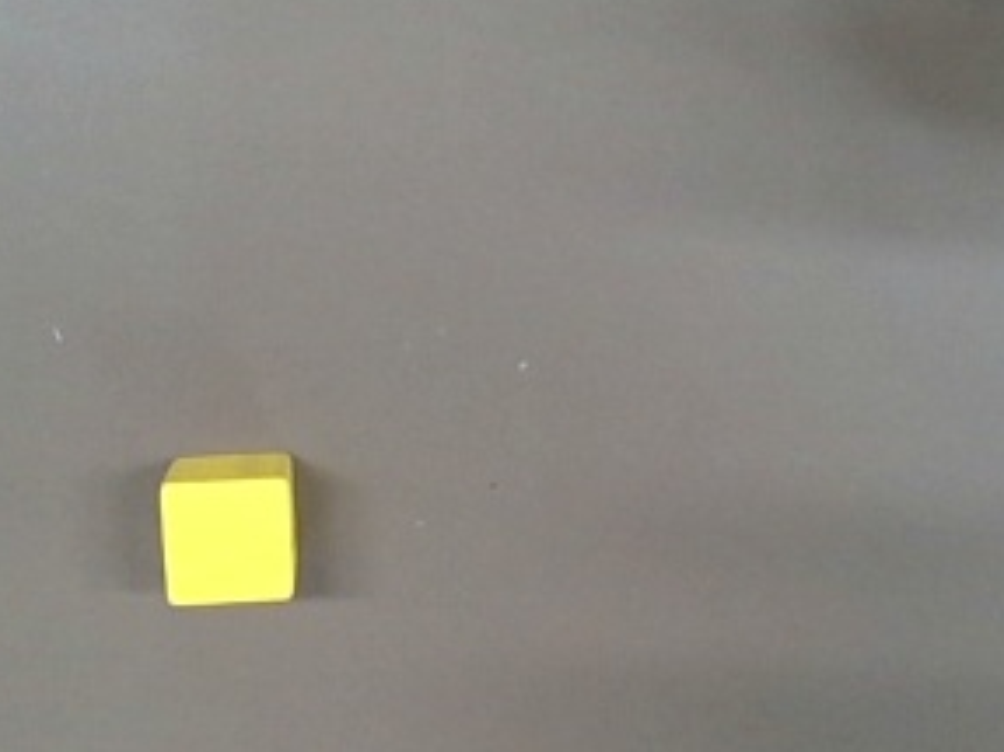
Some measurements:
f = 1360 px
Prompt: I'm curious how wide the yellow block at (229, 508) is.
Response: Around 0.051 m across.

